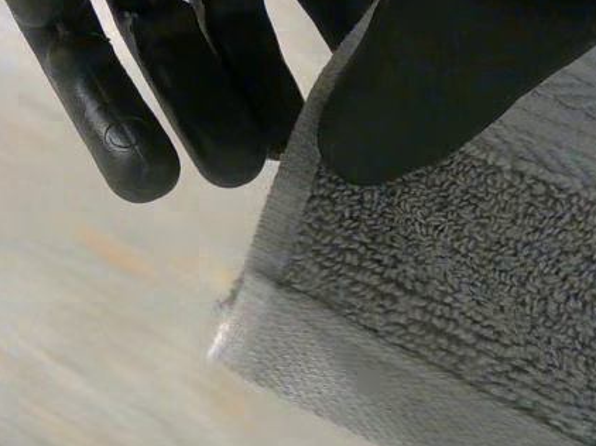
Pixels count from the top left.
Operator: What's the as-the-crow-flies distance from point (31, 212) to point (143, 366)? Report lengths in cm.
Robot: 14.4
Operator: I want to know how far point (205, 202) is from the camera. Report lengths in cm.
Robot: 40.9
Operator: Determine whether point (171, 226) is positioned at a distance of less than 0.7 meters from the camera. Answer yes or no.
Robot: yes
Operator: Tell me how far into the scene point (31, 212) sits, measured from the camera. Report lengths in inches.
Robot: 16.4
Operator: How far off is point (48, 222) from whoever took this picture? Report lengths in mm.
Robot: 417
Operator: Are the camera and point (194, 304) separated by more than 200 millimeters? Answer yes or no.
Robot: yes
